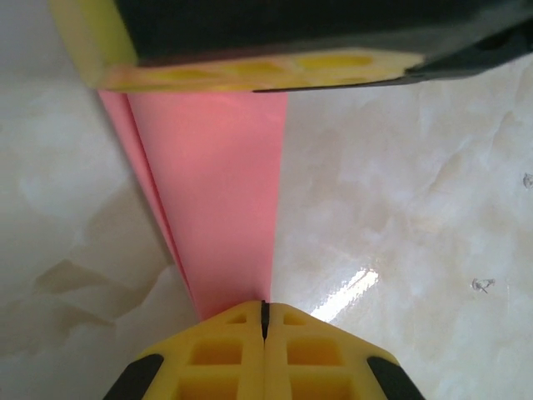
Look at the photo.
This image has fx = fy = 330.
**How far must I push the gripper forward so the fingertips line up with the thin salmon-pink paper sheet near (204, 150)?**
15 mm

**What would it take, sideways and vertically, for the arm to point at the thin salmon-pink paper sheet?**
left by 16 mm, up by 46 mm

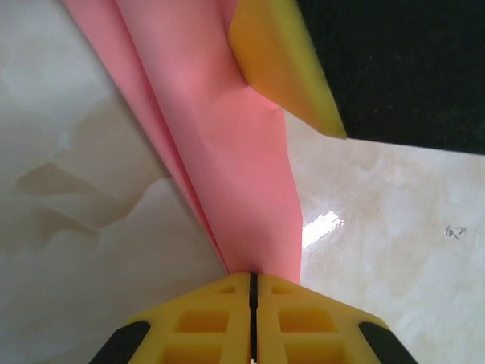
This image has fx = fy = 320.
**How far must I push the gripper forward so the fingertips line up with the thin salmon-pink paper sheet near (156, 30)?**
13 mm

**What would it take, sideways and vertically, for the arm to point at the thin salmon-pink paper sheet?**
left by 24 mm, up by 70 mm

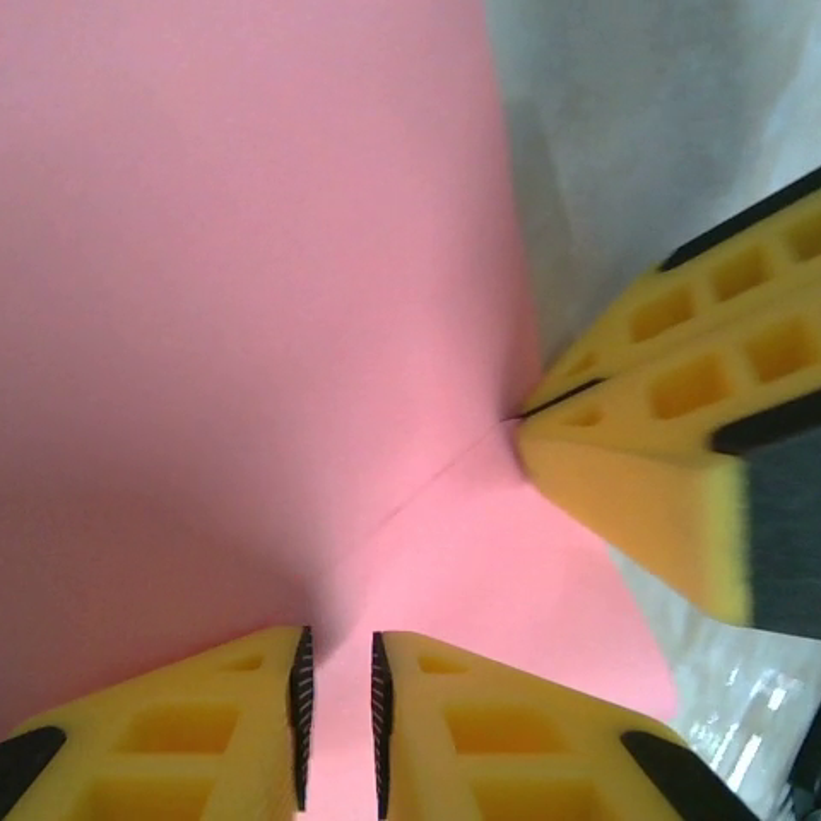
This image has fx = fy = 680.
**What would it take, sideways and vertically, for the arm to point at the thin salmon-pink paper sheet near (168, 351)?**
left by 20 mm, up by 45 mm

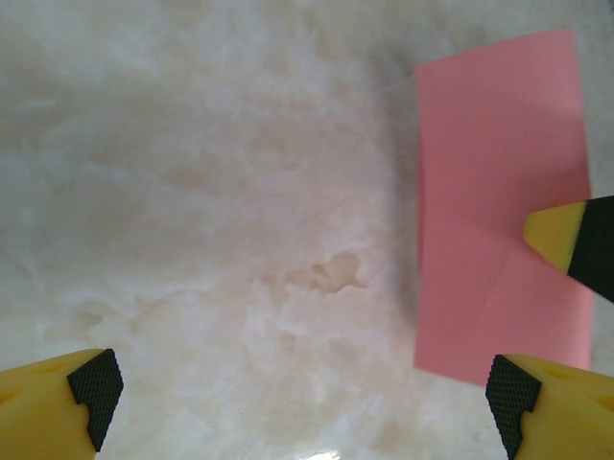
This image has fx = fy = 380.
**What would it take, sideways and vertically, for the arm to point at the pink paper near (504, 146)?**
right by 118 mm, up by 21 mm

